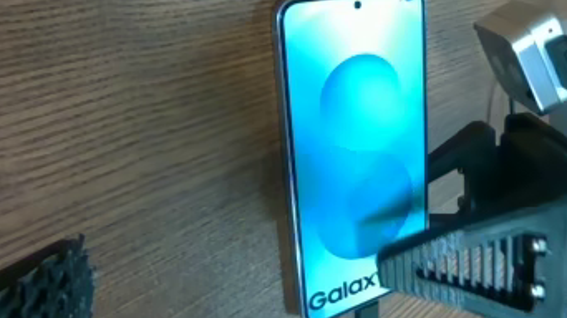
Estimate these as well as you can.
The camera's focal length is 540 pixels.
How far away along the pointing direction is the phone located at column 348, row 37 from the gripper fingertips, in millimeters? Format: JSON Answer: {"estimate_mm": 126}
